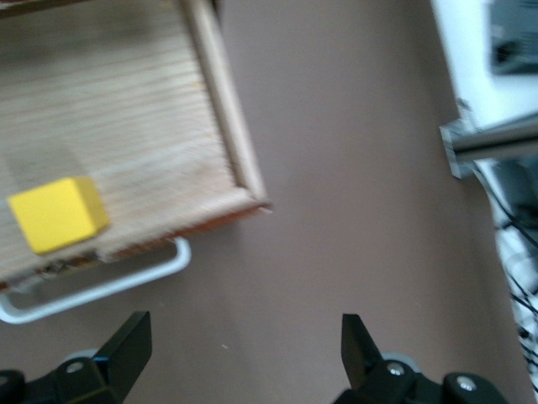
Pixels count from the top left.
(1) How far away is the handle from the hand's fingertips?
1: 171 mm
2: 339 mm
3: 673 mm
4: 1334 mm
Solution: 1
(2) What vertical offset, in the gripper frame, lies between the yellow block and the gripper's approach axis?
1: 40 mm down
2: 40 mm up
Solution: 2
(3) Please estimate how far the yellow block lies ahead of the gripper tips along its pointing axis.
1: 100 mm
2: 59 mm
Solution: 1
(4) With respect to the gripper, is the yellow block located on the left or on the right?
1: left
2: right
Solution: 1
